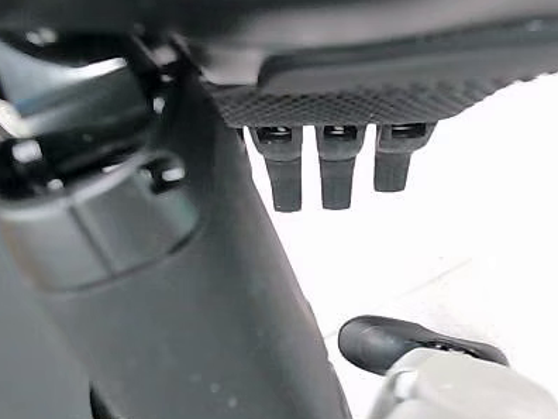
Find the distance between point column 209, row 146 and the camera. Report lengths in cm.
It's about 6.3cm away.
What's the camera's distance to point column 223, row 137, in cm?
Point column 223, row 137 sits about 6.7cm away.
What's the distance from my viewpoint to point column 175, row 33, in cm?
About 5.5cm.
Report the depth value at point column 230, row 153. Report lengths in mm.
68mm or so.
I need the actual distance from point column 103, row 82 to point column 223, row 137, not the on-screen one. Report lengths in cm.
Close to 1.8cm.
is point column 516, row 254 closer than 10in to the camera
no
